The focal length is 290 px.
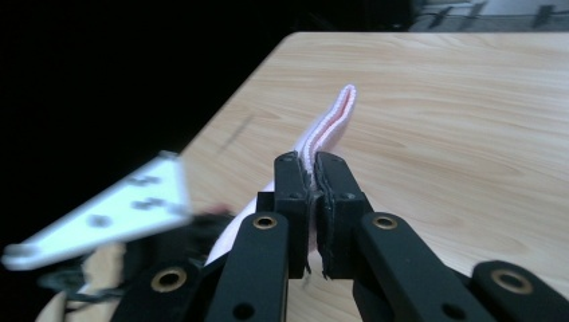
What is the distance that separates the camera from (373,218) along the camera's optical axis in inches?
2.86

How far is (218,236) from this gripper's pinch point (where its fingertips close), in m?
0.12

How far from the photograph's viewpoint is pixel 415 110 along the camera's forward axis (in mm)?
319

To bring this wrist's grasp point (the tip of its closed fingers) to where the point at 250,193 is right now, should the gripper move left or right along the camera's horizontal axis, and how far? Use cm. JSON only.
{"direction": "left", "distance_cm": 4.9}

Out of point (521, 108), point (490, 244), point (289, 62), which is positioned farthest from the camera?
point (289, 62)

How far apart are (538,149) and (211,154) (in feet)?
1.22

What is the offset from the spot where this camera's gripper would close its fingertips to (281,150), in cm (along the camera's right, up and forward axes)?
(-1.2, 2.2, 26.0)

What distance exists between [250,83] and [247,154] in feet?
0.54

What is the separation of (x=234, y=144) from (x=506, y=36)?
35.5 centimetres

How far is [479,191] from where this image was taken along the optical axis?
24.2 centimetres

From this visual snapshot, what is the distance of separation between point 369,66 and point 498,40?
0.469ft

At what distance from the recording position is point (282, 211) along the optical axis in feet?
0.25

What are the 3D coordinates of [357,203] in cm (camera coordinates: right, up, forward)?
(1.9, -1.1, 7.6)

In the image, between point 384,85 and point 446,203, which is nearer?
point 446,203

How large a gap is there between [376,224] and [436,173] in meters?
0.23

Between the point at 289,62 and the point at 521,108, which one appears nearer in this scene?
the point at 521,108

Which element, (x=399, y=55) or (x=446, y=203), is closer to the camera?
(x=446, y=203)

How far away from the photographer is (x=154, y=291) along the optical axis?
0.175ft

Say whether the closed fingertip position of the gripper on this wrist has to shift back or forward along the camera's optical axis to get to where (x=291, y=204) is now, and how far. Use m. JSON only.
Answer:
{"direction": "back", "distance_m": 0.035}

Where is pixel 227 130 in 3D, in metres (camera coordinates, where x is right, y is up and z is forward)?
(-0.086, 0.048, 0.448)

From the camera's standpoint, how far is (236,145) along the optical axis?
41.7 cm

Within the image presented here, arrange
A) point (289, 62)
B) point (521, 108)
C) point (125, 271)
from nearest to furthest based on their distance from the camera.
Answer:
1. point (125, 271)
2. point (521, 108)
3. point (289, 62)

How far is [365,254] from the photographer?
68 mm

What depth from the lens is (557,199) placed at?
0.22m

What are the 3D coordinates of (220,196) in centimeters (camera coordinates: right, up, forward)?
(-7.9, -4.4, 37.0)

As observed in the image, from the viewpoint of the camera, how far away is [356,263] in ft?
0.25

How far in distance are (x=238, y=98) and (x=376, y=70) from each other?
0.736 feet
